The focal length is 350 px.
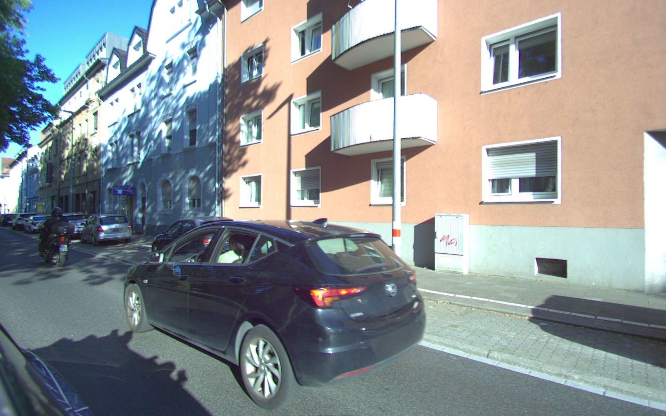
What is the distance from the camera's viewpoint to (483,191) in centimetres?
841

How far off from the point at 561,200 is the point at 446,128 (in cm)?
313

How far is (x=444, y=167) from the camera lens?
9106 mm

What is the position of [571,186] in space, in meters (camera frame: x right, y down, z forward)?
(5.07, -0.41, 7.21)

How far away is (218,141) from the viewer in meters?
16.9

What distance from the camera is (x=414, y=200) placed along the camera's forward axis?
31.7 ft

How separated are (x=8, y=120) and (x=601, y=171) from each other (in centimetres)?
3157

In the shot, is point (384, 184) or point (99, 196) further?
point (99, 196)

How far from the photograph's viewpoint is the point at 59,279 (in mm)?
8066

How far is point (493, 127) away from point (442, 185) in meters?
1.82

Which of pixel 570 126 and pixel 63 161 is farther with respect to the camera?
pixel 63 161

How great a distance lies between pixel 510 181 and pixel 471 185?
2.80 feet

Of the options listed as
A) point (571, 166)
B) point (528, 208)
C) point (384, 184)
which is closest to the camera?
point (571, 166)

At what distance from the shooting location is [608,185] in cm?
679

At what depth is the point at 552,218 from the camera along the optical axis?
7437 millimetres

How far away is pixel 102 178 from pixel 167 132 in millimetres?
12594

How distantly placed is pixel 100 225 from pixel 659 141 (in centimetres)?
1998

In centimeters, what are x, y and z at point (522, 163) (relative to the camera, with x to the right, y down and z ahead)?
(454, -98, 808)

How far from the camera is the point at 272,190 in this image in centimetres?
1390

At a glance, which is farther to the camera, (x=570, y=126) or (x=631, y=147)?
(x=570, y=126)

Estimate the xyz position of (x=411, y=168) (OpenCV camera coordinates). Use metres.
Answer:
(2.37, -1.05, 9.73)

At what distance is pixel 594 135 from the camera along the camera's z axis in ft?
22.8

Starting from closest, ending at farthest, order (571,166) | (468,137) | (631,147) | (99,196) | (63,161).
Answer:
(631,147)
(571,166)
(468,137)
(99,196)
(63,161)
